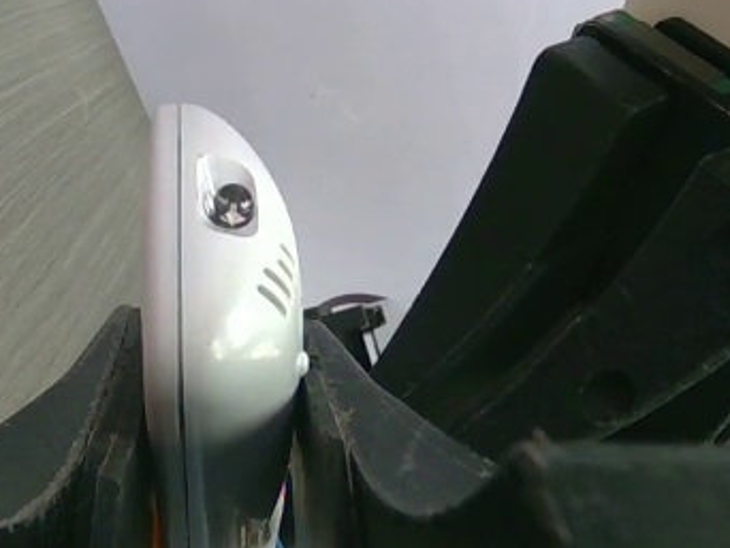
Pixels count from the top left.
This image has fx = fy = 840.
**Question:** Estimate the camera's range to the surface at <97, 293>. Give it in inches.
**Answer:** Estimated at 19.3 inches.

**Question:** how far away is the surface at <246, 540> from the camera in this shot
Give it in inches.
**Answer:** It's 4.5 inches away.

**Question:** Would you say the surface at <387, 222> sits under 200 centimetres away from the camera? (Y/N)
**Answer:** Y.

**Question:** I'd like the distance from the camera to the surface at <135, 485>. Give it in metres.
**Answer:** The camera is 0.102 metres from the surface at <135, 485>.

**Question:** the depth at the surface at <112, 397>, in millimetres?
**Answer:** Its depth is about 101 millimetres.

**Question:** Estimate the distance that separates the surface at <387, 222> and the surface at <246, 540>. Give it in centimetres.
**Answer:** Around 68.4 centimetres.

